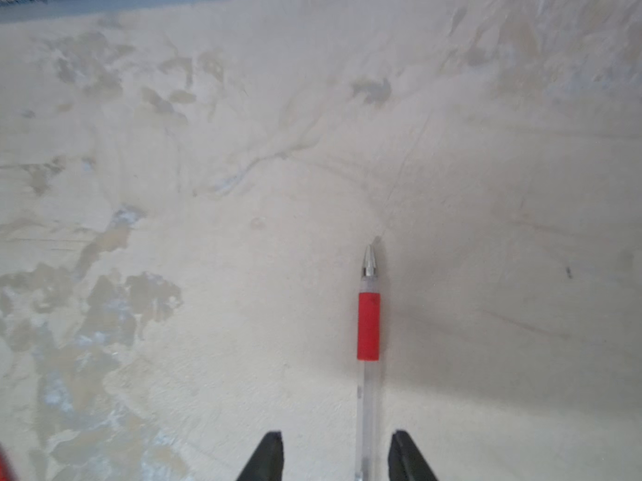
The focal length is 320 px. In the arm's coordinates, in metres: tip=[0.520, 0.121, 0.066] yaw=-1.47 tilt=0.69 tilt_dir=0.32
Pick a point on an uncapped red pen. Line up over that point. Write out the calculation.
Uncapped red pen: at (367, 332)
Spot straight below the gripper: (354, 415)
Error right in the picture ≈ 0.008 m
Error up in the picture ≈ 0.035 m
Picture right, in the arm's axes = (cos(yaw), sin(yaw)) = (cos(-1.47), sin(-1.47)) = (0.101, -0.995)
Picture up, in the arm's axes = (-sin(yaw), cos(yaw)) = (0.995, 0.101)
Move = error right * picture right + error up * picture up = 0.008 * (0.101, -0.995) + 0.035 * (0.995, 0.101) = (0.036, -0.004) m
New position = tip + move = (0.520, 0.121) + (0.036, -0.004) = (0.556, 0.117) m
Length of the move = sqrt(0.036^2 + (-0.004)^2) = 0.036 m
Lined up before the move (within 0.02 m)? 0.036 >= 0.02, so no
